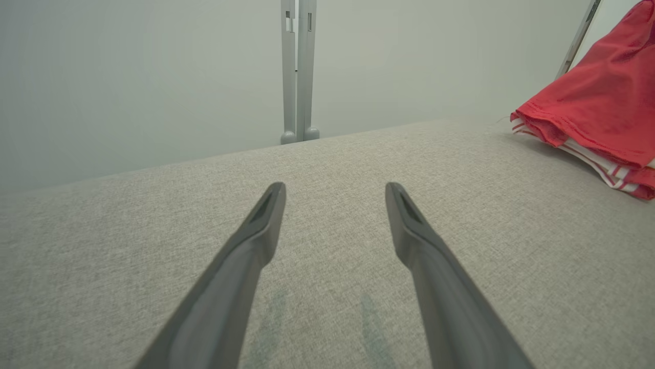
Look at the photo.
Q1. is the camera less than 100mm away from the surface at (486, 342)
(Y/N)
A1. Y.

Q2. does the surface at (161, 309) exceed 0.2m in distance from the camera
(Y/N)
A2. N.

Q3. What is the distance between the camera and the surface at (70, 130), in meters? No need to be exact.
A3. That's 0.42m.

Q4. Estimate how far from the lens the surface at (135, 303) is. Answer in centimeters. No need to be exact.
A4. About 12cm.

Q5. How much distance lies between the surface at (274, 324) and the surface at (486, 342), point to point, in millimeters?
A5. I'd say 99mm.

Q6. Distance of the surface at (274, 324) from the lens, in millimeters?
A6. That's 122mm.

